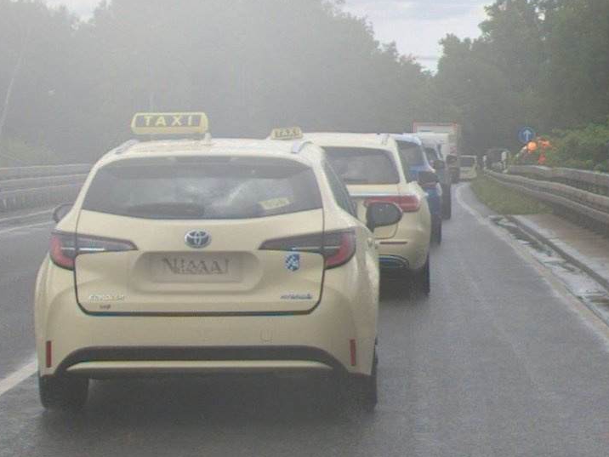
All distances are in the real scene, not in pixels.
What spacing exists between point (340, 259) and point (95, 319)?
1227 mm

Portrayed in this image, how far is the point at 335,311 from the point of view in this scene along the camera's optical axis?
46.8 feet

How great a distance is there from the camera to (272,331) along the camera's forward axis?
559 inches

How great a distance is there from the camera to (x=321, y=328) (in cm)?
1419

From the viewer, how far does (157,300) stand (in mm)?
14228

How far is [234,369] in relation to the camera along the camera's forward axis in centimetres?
1421

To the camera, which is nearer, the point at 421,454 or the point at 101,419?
the point at 421,454

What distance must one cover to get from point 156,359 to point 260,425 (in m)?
0.63

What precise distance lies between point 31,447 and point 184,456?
0.72 meters

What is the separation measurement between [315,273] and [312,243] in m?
0.16

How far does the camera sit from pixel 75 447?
46.3 ft

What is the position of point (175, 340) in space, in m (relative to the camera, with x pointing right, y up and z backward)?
(-0.62, -0.54, -14.17)

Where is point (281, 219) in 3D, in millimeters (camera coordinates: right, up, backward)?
(-114, 40, -14321)

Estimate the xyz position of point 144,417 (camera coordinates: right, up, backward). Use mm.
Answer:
(-811, -952, -14863)

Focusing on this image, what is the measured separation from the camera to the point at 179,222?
14.4 m

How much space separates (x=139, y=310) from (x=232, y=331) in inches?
20.2

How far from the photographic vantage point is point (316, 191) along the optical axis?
15.2 m

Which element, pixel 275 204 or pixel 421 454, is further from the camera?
pixel 275 204

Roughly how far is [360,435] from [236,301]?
2.91 ft

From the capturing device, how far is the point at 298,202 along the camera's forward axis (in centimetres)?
1512
